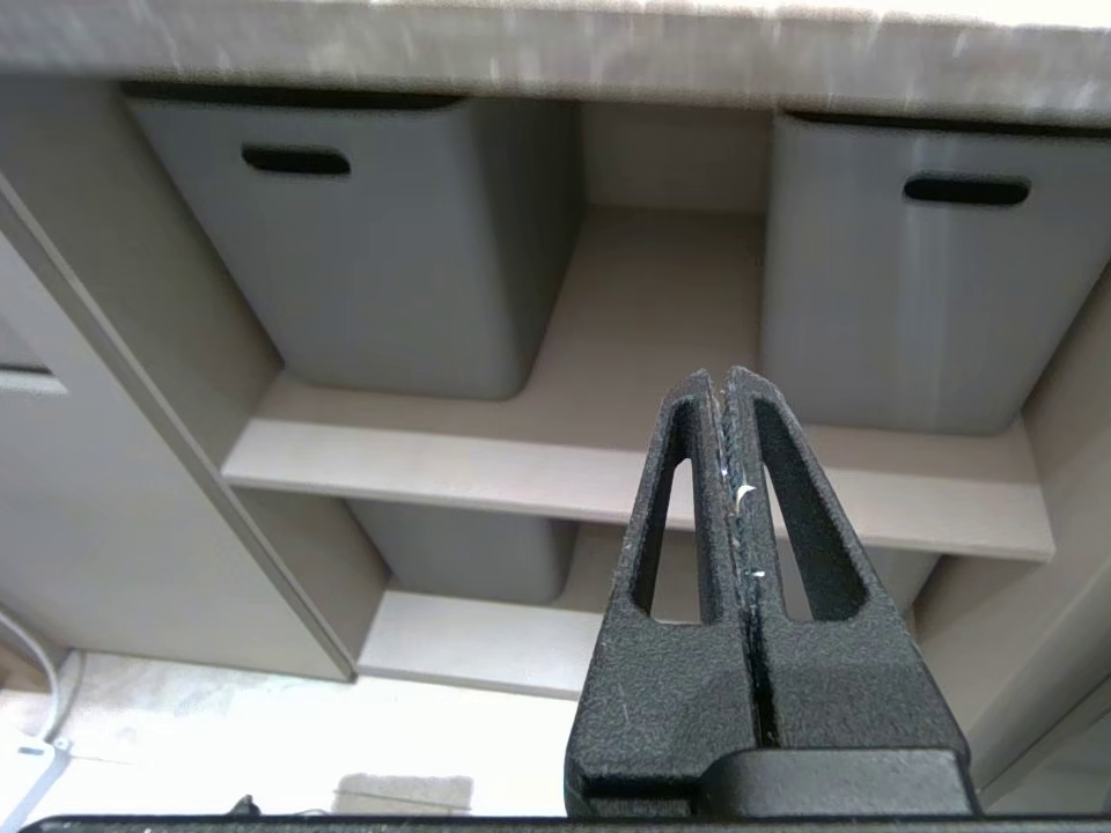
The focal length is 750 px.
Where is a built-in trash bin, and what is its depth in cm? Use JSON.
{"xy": [950, 223], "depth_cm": 48.9}
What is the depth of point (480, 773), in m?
0.909
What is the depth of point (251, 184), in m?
0.529
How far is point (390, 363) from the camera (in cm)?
67.8
